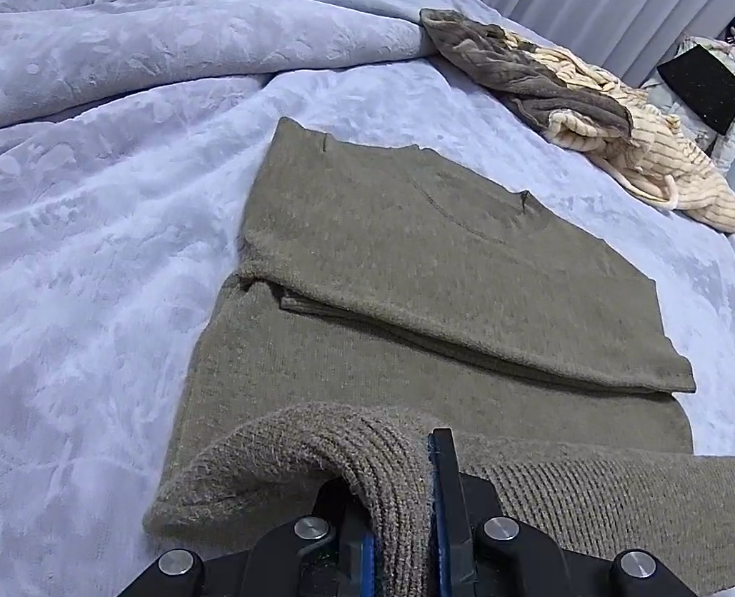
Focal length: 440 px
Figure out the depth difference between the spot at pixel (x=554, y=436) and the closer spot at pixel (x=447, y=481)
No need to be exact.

8 inches, approximately.

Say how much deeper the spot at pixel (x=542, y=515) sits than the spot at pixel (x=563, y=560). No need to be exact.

2 inches more distance.

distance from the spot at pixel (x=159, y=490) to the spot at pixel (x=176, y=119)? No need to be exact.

Close to 13 inches.

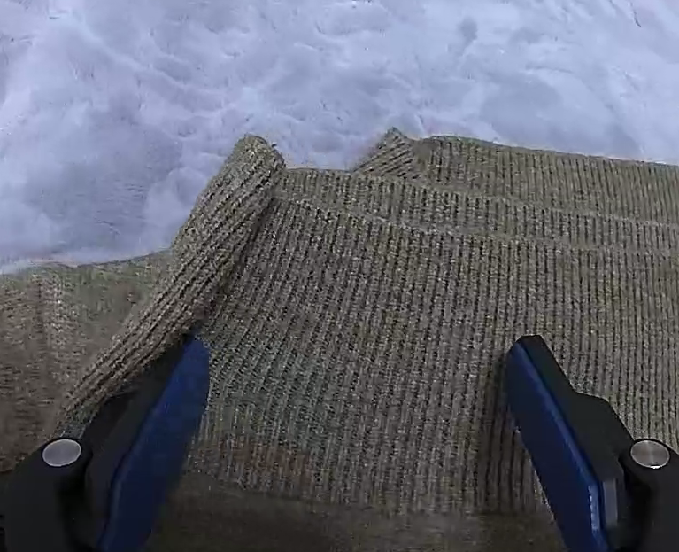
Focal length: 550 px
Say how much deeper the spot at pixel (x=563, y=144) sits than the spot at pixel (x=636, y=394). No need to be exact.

1 inch more distance.

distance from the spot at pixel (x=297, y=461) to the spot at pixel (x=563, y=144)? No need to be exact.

Close to 5 inches.

